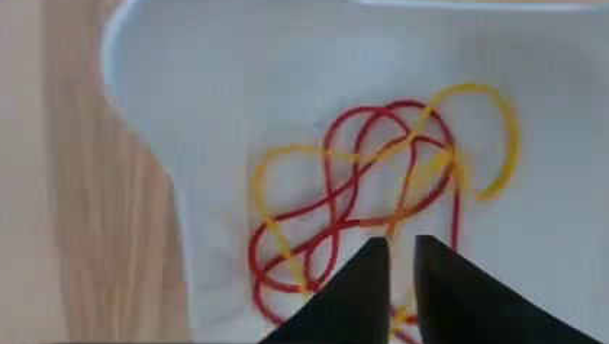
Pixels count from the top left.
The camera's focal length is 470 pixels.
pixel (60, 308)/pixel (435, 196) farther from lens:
Pixel (60, 308).
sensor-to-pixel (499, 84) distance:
14.6 cm.
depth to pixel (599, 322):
16.0 cm.
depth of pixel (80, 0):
16.0 cm.
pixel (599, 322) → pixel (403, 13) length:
13.2 cm.
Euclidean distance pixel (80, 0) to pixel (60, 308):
11.1 cm.
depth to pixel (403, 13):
14.7 cm.
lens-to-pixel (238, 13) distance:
14.6 cm.
